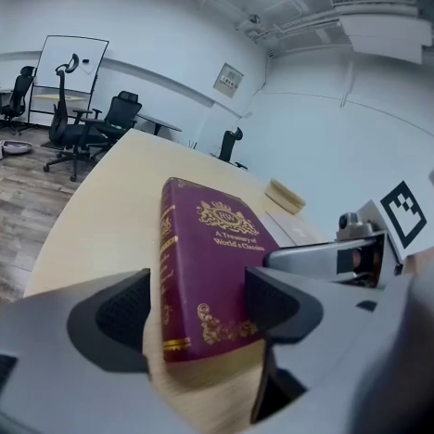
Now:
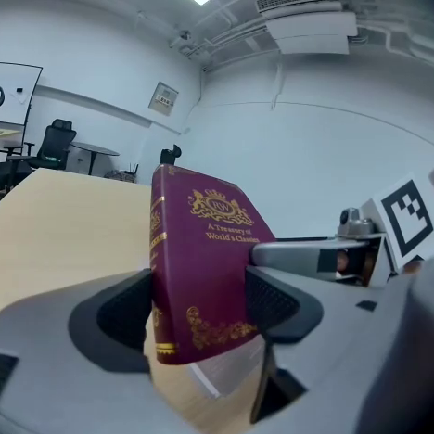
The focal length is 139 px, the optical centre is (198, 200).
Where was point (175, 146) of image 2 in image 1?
[238, 129]
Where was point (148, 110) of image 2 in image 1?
[213, 90]
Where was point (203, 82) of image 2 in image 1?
[269, 68]
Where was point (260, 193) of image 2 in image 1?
[317, 190]
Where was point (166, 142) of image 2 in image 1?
[228, 124]
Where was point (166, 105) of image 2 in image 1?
[230, 87]
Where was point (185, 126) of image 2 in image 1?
[248, 110]
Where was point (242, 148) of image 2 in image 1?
[306, 141]
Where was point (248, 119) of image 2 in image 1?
[315, 112]
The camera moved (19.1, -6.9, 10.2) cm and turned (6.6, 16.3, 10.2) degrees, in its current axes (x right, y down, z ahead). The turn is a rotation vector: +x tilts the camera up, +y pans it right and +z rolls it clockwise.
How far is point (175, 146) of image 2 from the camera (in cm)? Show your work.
Match in image 1: (238, 129)
Lens distortion: too large to triangulate
Depth by eye ≈ 197.6 cm
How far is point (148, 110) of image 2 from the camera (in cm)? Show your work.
Match in image 1: (213, 90)
Lens distortion: too large to triangulate
Depth by eye ≈ 221.6 cm
